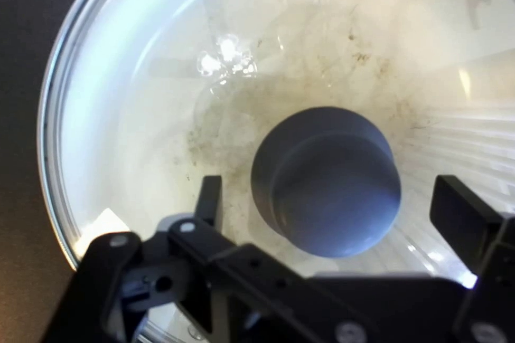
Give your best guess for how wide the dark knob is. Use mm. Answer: 63 millimeters.
